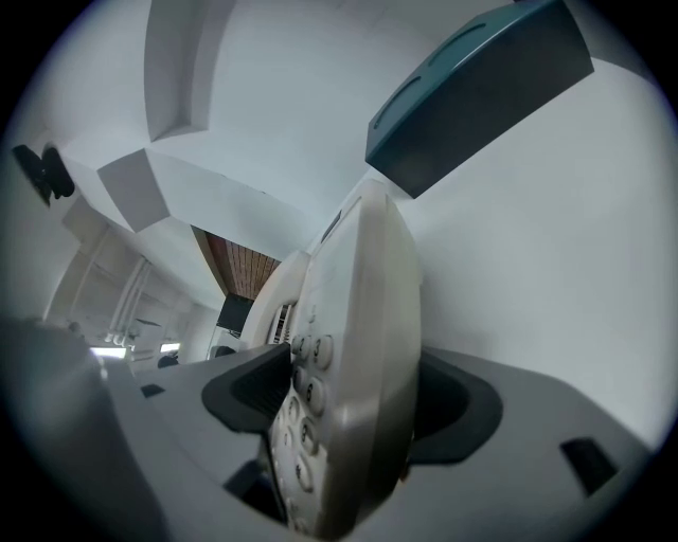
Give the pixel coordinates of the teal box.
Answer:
(476, 90)

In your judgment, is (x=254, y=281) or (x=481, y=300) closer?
(x=481, y=300)

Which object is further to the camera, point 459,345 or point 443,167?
point 443,167

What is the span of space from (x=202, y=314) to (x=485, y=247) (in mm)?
5629

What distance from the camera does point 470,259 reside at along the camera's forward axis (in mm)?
92

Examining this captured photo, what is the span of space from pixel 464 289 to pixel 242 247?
50.41 inches

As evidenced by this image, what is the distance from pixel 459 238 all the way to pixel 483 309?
5.5cm

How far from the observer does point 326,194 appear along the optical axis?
1.321 feet

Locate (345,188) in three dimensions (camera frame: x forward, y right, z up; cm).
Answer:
(38.1, 1.3, 20.4)

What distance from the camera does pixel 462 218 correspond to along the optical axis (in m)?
0.10

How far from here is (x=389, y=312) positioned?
0.199 ft

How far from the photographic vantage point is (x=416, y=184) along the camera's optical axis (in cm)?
13.7

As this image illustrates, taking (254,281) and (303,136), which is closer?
(303,136)

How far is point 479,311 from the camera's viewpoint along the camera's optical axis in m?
0.08

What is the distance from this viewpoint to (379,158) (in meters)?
0.12

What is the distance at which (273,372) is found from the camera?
0.224 ft

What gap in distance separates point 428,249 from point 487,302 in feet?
0.22

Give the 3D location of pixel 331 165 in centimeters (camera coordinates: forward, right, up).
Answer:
(33.3, -2.3, 24.0)
